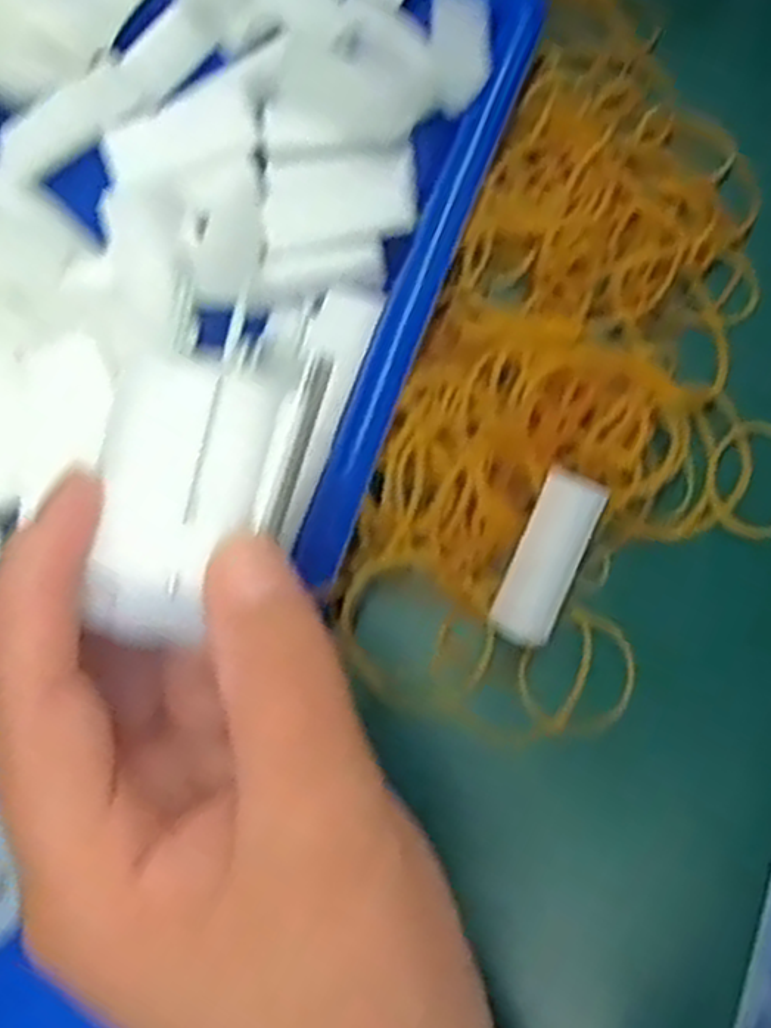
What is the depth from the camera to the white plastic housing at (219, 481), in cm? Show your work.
Edge pixels: (232, 330), (134, 644)
True size across the view ≈ 6.6 cm
Apparent size = sqrt((232 - 134)^2 + (644 - 330)^2) = 329 px
Focal length ≈ 1100 px
Distance = focal length * true size / apparent size = 1100 * 6.6 / 329 = 22.1 cm
